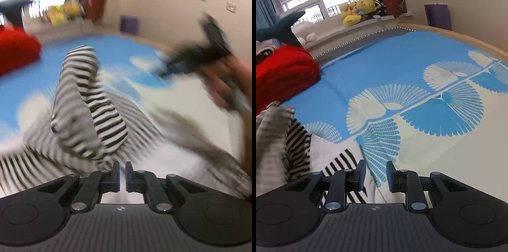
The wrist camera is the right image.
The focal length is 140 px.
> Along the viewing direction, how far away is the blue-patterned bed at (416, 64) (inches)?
22.0 inches
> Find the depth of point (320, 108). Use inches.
19.4 inches
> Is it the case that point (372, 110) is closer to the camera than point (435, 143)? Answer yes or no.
No
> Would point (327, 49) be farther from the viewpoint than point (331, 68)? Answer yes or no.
Yes
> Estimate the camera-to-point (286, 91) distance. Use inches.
23.4 inches
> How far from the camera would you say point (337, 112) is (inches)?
17.9 inches
